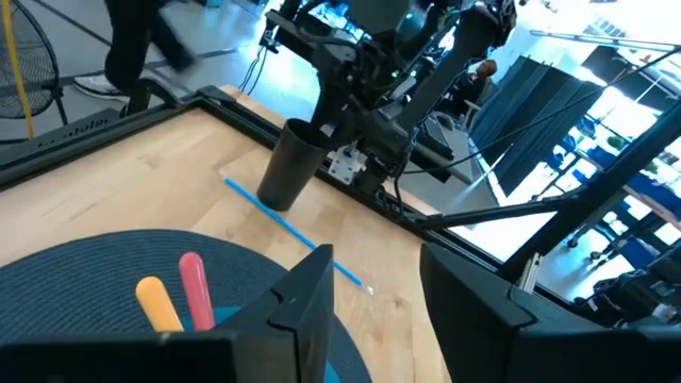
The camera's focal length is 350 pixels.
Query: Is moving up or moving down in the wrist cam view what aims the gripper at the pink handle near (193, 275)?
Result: Down.
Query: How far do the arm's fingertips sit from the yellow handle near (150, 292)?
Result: Close to 19.9 cm.
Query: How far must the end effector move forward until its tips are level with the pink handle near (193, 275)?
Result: Around 12.9 cm forward.
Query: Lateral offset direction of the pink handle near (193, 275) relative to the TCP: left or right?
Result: left
